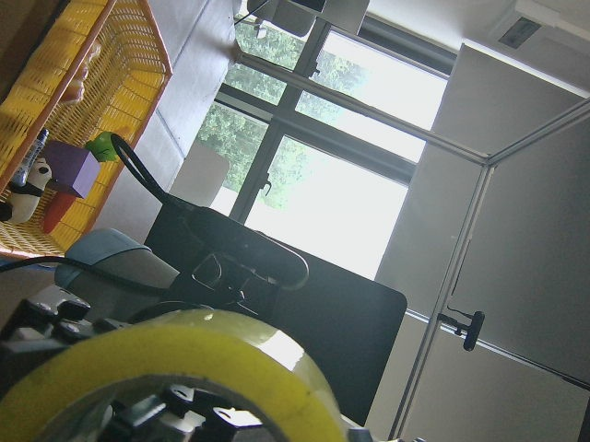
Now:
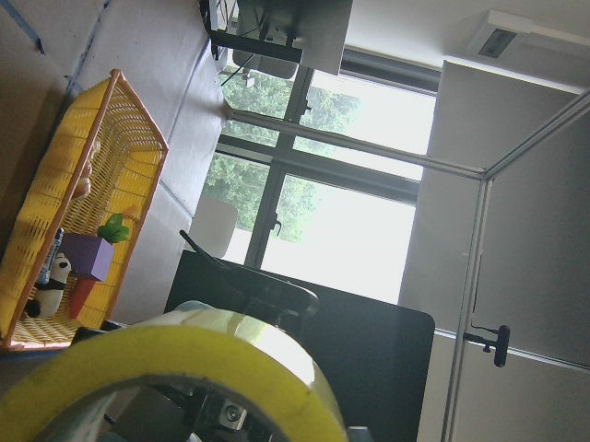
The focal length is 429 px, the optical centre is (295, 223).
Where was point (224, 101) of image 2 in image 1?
[235, 42]
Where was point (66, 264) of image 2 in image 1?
[47, 170]
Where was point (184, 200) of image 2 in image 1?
[179, 137]
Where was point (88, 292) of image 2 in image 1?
[67, 208]
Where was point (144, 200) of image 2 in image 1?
[138, 123]
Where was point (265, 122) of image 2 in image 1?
[274, 71]
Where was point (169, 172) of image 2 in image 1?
[167, 104]
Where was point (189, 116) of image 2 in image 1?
[197, 48]
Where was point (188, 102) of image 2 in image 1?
[198, 32]
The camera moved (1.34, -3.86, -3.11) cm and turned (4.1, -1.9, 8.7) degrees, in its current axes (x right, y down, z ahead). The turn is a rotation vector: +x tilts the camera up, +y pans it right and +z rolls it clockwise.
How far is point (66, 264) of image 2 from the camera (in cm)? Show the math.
In image 1: (47, 170)
Lens distortion: small
With the camera's turn undone = (47, 170) rotated by (-4.1, 1.9, -8.7) degrees = (64, 238)
Disparity in y = 238 - 264 = -26 px
Pixels from centre = 238 - 223 = 15 px
Depth = (focal length * move down - pixels from centre * move ahead) / disparity = (429 * (-3.86) - 15 * (-3.11)) / (-26) = (-1655.94 - (-46.65)) / (-26) = -1609.29 / (-26) = 61.9 cm
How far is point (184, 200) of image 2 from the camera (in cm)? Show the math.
In image 1: (179, 137)
Lens distortion: small
With the camera's turn undone = (179, 137) rotated by (-4.1, 1.9, -8.7) degrees = (186, 186)
Disparity in y = 186 - 200 = -14 px
Pixels from centre = 186 - 223 = -37 px
Depth = (focal length * move down - pixels from centre * move ahead) / disparity = (429 * (-3.86) - (-37) * (-3.11)) / (-14) = (-1655.94 - 115.07) / (-14) = -1771.01 / (-14) = 126.5 cm
